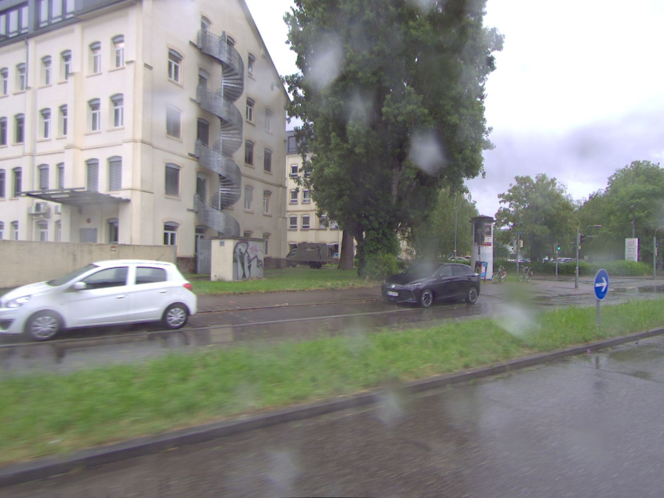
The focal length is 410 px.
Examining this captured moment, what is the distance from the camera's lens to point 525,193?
4618 cm

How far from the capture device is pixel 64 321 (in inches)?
313

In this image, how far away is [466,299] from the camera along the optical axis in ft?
51.8

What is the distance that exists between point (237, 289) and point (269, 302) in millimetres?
3208

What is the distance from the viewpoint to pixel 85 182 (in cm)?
2681

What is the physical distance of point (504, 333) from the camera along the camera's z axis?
705 cm

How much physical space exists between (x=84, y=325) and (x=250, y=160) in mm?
28785

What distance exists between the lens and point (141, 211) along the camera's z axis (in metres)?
24.6

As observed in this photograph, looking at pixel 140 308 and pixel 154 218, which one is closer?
pixel 140 308

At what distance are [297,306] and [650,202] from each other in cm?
6414

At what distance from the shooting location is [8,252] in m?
15.8

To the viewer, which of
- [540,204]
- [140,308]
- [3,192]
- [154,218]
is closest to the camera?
[140,308]

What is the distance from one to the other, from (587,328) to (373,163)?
14258 millimetres

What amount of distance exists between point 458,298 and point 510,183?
3595 cm

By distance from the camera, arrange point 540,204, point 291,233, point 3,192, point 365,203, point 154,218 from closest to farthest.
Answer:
point 365,203
point 154,218
point 3,192
point 540,204
point 291,233

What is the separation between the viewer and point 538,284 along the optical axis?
328 inches

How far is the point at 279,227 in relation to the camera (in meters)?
39.6

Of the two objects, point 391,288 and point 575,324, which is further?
point 391,288

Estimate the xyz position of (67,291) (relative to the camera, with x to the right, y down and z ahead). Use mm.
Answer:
(-5153, 786, 7958)

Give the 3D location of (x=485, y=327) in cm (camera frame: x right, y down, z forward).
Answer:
(271, 133, 720)

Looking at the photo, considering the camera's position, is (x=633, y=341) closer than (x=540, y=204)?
Yes

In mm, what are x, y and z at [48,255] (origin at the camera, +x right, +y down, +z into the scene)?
(-11943, 265, 17187)

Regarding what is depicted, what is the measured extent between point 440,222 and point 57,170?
3853cm
